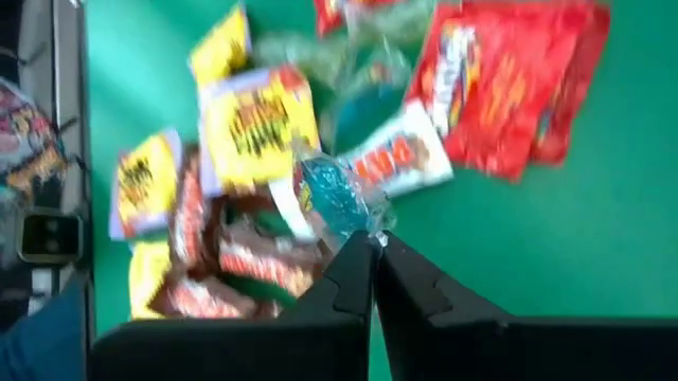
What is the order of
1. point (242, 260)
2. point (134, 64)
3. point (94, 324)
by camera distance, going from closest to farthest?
point (242, 260), point (94, 324), point (134, 64)

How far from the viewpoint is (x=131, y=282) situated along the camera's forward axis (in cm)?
26.9

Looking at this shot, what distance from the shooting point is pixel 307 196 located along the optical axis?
127 mm

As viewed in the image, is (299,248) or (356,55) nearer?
(299,248)

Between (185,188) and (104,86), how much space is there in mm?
220

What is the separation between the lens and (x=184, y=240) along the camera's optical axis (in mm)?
219

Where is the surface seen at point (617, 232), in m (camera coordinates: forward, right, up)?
(0.147, 0.122, -0.018)

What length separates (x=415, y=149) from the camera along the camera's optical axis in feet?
0.587

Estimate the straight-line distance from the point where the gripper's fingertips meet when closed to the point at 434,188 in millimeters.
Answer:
90

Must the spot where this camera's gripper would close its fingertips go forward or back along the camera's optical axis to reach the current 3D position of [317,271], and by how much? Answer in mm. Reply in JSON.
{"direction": "forward", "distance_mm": 69}

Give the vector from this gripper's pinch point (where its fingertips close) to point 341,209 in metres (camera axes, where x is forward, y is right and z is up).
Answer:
(0.009, -0.009, 0.012)

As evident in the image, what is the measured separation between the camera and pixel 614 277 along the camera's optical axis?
14.5cm

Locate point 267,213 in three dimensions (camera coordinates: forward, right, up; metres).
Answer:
(0.226, -0.046, -0.015)

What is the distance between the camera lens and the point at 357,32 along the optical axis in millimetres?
220

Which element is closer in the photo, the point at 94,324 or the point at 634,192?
the point at 634,192

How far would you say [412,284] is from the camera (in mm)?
69

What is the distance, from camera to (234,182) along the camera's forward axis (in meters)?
0.211

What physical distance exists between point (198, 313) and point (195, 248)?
4.0cm

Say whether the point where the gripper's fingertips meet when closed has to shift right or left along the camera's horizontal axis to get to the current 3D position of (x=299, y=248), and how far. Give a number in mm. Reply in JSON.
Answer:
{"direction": "left", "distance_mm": 32}

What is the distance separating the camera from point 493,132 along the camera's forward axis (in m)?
0.168

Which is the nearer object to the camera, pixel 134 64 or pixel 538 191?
pixel 538 191

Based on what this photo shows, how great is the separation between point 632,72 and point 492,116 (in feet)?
0.209

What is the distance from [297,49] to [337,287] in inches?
8.28

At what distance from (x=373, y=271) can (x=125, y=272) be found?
281mm

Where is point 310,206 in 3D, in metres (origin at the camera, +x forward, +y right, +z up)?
(0.127, -0.010, -0.006)

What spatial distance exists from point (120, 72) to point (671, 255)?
44.1cm

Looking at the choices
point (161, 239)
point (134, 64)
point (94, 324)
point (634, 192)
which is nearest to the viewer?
point (634, 192)
